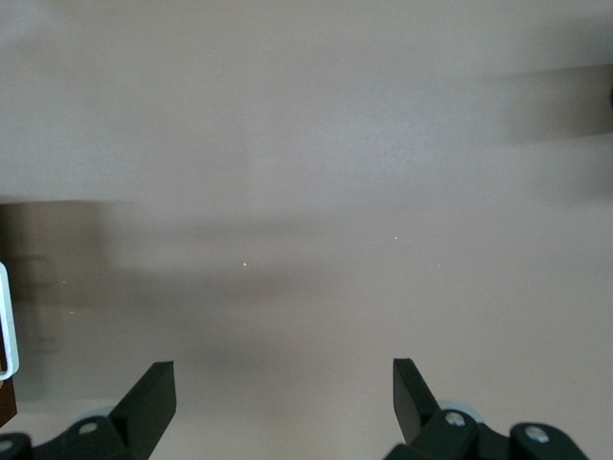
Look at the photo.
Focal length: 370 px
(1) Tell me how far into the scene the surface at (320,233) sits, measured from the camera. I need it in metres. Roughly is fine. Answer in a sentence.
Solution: The surface at (320,233) has a depth from the camera of 0.59 m.
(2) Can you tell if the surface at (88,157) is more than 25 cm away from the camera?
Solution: yes
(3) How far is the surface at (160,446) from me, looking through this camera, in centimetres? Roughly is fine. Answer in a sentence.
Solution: Seen from the camera, the surface at (160,446) lies at a depth of 66 cm.
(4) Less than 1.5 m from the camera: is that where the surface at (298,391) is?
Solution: yes
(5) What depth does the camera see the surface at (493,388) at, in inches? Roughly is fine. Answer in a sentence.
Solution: Seen from the camera, the surface at (493,388) lies at a depth of 24 in.
